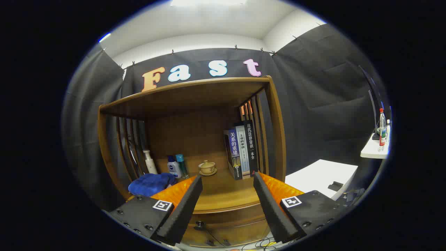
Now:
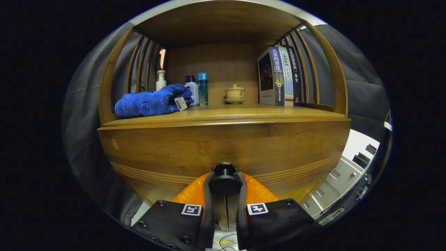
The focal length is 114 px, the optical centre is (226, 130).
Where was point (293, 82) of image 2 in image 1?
[249, 160]
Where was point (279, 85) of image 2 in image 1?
[237, 166]
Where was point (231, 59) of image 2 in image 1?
[201, 133]
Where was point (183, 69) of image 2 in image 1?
[163, 144]
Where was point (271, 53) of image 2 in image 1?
[229, 137]
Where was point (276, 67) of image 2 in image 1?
[233, 152]
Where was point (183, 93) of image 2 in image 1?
[169, 181]
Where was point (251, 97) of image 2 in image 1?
[222, 163]
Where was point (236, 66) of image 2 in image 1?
[206, 139]
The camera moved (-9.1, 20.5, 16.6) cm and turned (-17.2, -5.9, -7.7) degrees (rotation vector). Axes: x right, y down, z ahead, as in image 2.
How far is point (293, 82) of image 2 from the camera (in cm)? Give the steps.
In image 1: (249, 160)
Lens distortion: too large to triangulate
Depth: about 30.1 cm
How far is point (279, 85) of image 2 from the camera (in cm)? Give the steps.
In image 1: (237, 166)
Lens distortion: too large to triangulate
Depth: about 31.0 cm
